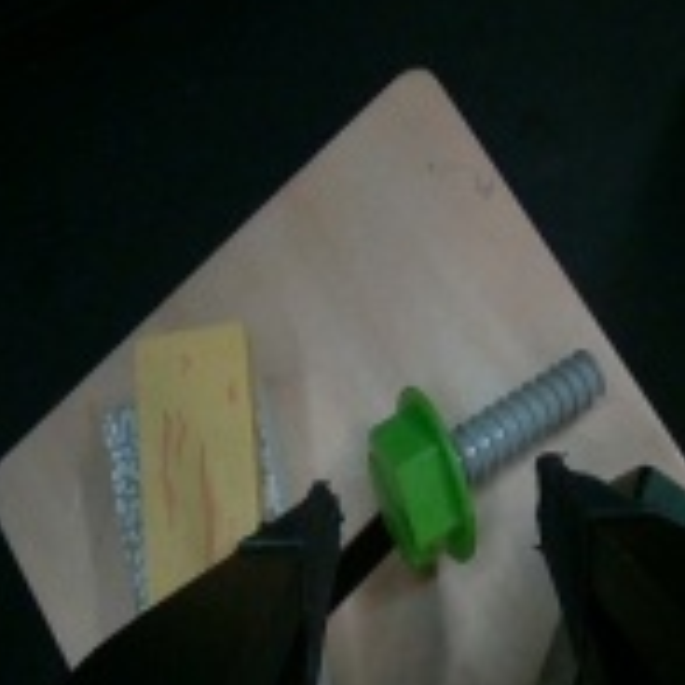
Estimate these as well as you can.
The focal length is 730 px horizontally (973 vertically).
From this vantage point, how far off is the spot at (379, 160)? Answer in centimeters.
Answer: The spot at (379, 160) sits 21.5 centimeters from the camera.
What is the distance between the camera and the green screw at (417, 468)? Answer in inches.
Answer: The estimated depth of the green screw at (417, 468) from the camera is 6.3 inches.
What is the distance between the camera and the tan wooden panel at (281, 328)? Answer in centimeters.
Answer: The tan wooden panel at (281, 328) lies at roughly 20.7 centimeters from the camera.
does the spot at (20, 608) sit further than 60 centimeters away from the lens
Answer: no
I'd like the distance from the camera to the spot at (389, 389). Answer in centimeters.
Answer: The spot at (389, 389) sits 19.9 centimeters from the camera.
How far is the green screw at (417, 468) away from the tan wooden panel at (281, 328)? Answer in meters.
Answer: A straight line from the green screw at (417, 468) to the tan wooden panel at (281, 328) would be 0.062 meters long.
